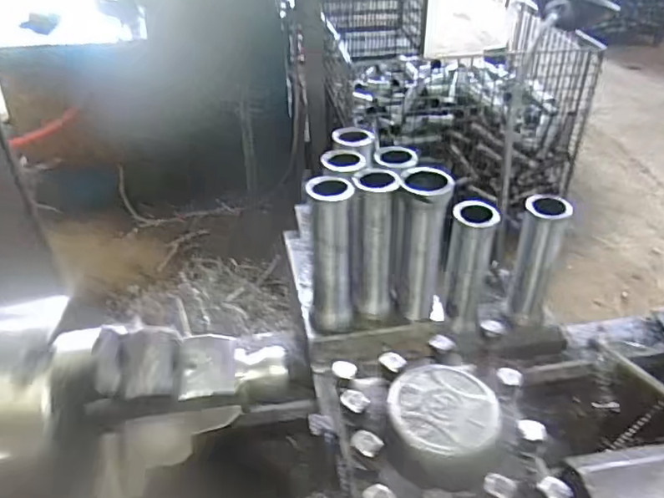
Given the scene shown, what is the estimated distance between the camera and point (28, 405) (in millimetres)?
447

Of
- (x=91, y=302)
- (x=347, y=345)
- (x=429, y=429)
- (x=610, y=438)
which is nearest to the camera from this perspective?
(x=429, y=429)

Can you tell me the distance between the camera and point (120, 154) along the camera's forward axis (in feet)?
8.165

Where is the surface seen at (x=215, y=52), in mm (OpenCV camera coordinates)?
(-494, -838, 2419)

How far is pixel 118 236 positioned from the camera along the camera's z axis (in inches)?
93.68

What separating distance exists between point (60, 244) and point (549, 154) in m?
1.978

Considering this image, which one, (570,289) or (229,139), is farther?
(229,139)

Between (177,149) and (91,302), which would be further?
(177,149)

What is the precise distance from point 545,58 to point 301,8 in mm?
947

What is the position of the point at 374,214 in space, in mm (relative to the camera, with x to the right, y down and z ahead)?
(49, -40, 656)

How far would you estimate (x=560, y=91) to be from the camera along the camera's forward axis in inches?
84.08

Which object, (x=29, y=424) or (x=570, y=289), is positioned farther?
(x=570, y=289)

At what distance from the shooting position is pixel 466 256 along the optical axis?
711 millimetres

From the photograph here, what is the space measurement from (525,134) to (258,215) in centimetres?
114.3

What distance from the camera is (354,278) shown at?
70.6cm

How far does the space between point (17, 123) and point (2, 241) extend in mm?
1802

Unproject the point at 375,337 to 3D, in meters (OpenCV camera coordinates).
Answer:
(0.054, 0.109, 0.699)

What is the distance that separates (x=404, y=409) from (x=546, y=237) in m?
0.373

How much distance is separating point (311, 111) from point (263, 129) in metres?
0.237

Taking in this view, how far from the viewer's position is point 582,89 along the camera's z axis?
2.061 m

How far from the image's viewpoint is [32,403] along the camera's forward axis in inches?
17.67

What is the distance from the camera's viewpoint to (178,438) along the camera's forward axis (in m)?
0.522

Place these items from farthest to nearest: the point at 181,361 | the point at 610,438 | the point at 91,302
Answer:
the point at 91,302 → the point at 610,438 → the point at 181,361
